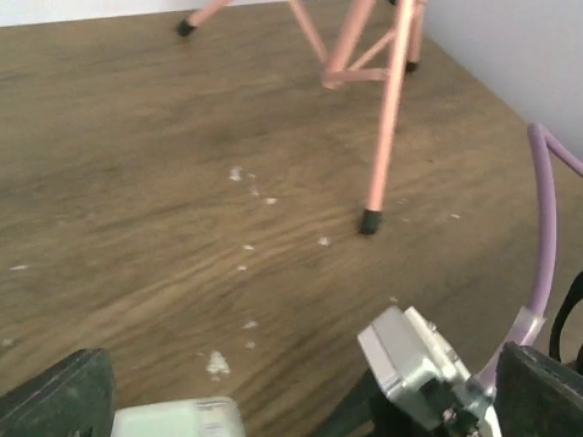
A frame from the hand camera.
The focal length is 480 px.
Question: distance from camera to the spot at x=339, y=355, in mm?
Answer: 401

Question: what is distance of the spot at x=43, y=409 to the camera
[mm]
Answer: 71

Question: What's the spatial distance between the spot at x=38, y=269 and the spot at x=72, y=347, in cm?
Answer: 7.1

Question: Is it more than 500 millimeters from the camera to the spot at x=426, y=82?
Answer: Yep.

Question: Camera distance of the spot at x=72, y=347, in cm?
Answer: 34.4

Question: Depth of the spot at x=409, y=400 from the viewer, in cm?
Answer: 20.2

